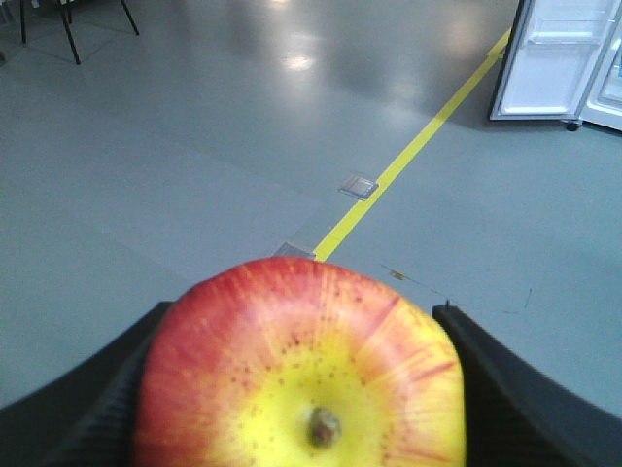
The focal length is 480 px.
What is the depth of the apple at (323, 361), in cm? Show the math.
True size: about 6.2 cm
Opposite edges: (146, 361), (459, 361)
Size in pixels = 459 - 146 = 313 px
Depth = focal length * true size / size in pixels = 480 * 6.2 / 313 = 9.5 cm
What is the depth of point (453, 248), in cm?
160.5
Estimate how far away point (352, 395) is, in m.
0.091
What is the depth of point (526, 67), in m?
1.961
